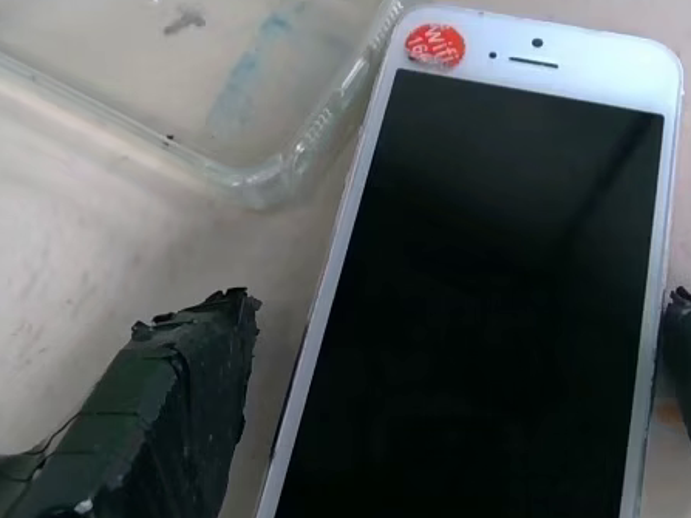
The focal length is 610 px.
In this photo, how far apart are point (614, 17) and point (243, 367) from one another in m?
0.10

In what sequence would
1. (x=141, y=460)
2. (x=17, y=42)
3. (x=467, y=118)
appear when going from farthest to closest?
(x=17, y=42), (x=467, y=118), (x=141, y=460)

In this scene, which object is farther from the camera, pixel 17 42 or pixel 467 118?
pixel 17 42

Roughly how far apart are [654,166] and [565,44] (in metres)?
0.03

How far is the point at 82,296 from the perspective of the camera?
117mm

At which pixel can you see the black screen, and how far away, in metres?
(481, 336), 0.094 metres

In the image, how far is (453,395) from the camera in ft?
0.30

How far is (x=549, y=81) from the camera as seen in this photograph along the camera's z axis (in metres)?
0.11

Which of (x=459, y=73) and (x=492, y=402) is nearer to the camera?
(x=492, y=402)

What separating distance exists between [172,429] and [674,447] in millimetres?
78

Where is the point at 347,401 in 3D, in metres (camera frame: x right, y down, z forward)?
(0.000, 0.022, 0.093)

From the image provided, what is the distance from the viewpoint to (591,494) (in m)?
0.08

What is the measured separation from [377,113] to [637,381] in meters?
0.06

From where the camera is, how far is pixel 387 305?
0.10 m

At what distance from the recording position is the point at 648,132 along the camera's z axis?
0.346 feet

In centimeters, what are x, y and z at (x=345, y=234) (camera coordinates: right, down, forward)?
(0.0, -0.4, 10.3)

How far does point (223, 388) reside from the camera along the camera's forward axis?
0.09 metres

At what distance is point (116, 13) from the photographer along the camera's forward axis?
5.34 inches
